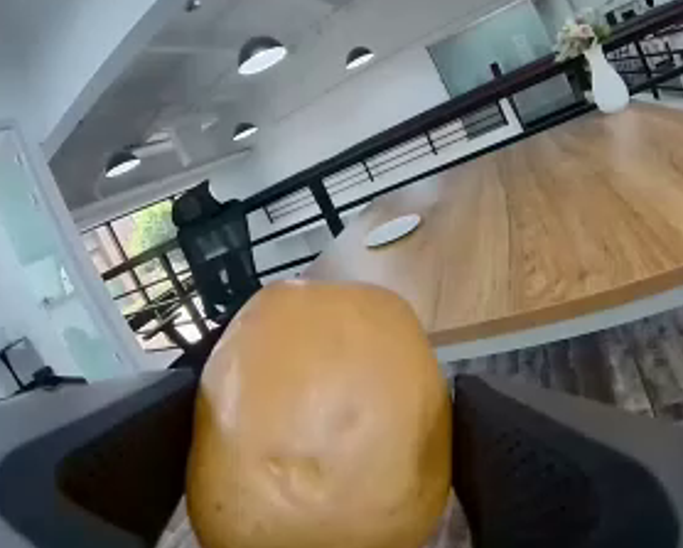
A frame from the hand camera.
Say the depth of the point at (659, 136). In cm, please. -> about 59.4 centimetres
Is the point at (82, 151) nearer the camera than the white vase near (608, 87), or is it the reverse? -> the white vase near (608, 87)
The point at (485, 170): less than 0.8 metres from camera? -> nope
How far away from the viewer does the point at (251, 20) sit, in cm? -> about 475.1 centimetres
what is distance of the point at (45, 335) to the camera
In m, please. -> about 3.360 metres
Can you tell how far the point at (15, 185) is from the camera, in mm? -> about 2388 millimetres
